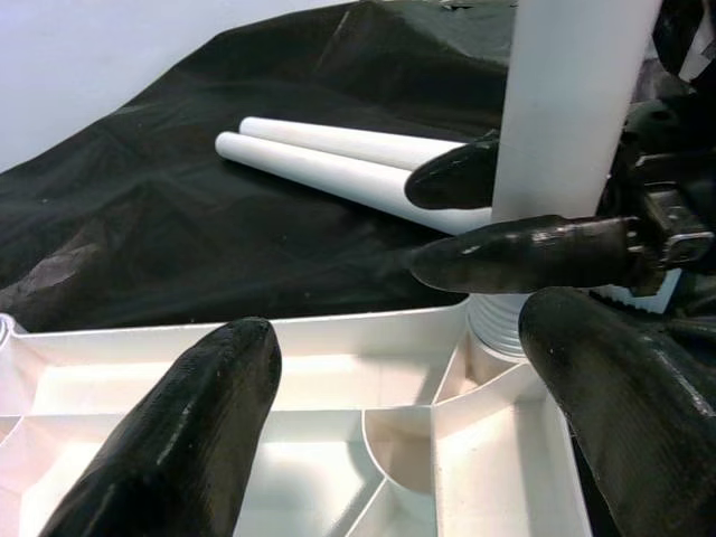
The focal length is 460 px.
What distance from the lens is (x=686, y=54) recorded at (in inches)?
5.24

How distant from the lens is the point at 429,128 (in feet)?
1.15

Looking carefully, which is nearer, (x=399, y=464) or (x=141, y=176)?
(x=399, y=464)

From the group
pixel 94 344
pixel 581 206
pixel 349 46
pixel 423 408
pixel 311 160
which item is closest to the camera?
pixel 581 206

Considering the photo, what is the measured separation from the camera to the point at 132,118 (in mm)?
448

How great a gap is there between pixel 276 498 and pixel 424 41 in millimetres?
393

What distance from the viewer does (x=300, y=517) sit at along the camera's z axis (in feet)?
0.59

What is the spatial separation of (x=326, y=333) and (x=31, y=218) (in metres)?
0.27

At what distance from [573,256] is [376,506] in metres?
0.12

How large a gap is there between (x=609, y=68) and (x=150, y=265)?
273mm

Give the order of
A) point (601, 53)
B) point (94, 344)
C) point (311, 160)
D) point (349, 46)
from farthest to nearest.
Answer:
point (349, 46), point (311, 160), point (94, 344), point (601, 53)

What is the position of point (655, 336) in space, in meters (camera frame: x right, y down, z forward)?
(0.046, 0.010, 0.072)

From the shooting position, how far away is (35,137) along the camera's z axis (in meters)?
0.43

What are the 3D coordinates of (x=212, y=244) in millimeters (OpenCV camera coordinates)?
(-102, -19, 294)

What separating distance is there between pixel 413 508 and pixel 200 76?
1.581ft

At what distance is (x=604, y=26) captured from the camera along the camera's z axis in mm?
113

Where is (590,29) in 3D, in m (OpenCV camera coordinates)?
(0.057, -0.063, 0.114)

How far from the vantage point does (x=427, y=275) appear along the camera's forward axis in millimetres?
160

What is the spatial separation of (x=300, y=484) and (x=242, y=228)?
0.568 feet

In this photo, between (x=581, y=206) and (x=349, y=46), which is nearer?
(x=581, y=206)

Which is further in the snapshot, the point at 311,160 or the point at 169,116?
the point at 169,116

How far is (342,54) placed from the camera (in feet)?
1.45

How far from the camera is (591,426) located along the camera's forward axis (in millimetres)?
80
